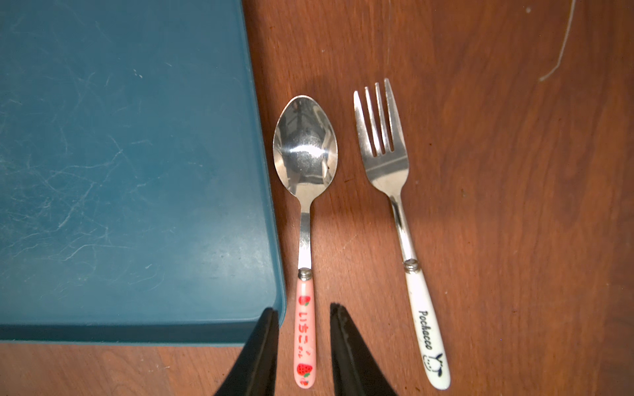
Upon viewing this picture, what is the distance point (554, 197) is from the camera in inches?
4.52

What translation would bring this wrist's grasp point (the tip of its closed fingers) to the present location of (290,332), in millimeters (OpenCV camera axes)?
(-12, 39, 60)

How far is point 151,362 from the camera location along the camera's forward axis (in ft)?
0.60

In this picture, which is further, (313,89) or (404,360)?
(404,360)

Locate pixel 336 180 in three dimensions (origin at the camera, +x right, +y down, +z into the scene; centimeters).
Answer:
(1.7, -0.8, 12.7)

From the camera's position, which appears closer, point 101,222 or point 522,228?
point 522,228

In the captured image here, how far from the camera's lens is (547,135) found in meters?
0.11

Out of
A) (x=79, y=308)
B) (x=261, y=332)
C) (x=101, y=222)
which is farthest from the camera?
(x=79, y=308)

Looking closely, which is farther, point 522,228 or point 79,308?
point 79,308

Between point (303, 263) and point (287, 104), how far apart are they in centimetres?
8.5

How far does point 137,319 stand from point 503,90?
0.27 metres

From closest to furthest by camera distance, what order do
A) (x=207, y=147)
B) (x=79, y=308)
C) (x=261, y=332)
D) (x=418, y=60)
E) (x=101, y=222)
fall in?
(x=261, y=332) < (x=418, y=60) < (x=207, y=147) < (x=101, y=222) < (x=79, y=308)

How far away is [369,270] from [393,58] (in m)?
0.11

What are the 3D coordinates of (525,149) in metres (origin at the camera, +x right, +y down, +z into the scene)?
(0.110, -0.021, 0.111)

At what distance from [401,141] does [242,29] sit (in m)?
0.10

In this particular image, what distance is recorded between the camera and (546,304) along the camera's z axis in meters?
0.13

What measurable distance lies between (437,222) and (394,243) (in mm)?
26

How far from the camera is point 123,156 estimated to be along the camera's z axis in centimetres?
13.8

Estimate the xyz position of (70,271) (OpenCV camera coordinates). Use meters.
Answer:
(-0.175, 0.053, 0.164)

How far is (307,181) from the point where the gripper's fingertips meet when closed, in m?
0.06

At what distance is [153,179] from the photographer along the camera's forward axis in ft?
0.46

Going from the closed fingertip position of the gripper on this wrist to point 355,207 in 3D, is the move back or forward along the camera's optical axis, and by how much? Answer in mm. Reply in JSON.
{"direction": "forward", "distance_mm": 34}

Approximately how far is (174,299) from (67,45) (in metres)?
0.16

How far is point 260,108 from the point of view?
0.402 ft

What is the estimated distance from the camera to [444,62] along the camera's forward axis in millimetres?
107

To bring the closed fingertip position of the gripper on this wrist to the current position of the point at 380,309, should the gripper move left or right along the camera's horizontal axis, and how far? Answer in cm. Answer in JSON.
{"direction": "right", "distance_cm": 4.6}

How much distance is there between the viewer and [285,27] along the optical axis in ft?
0.37
